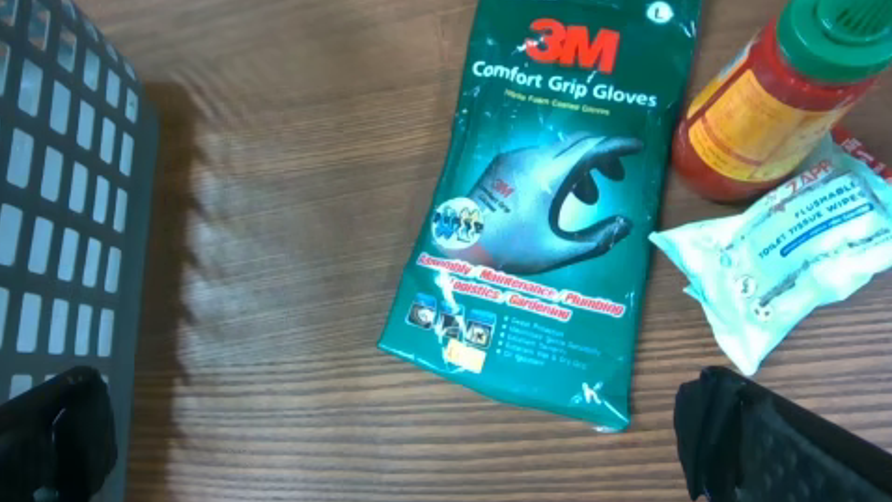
Operator: To line up with the green ribbed lid, should the gripper head left or head right?
Robot: right
Operator: Which should be considered farther from the gripper's fingertips, the white packet or the bottle?
Robot: white packet
Operator: To put the green ribbed lid at the white packet, which way in the frame must it move? Answer with up or down.
Robot: down
